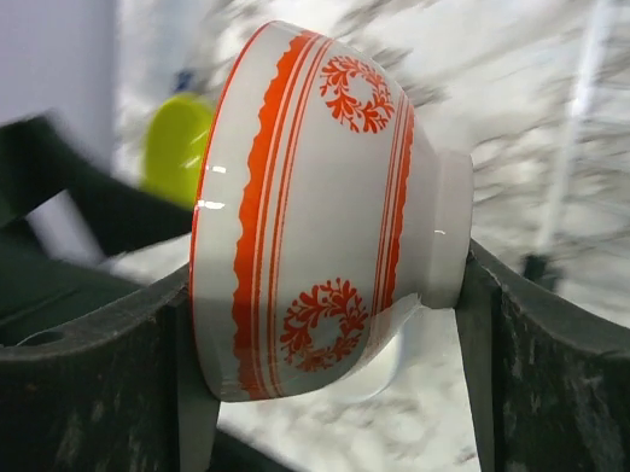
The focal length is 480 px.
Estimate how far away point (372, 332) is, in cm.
11.0
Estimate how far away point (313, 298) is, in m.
0.098
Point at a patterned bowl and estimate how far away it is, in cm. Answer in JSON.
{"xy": [318, 219], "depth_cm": 9.7}
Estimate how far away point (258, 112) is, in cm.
9.8
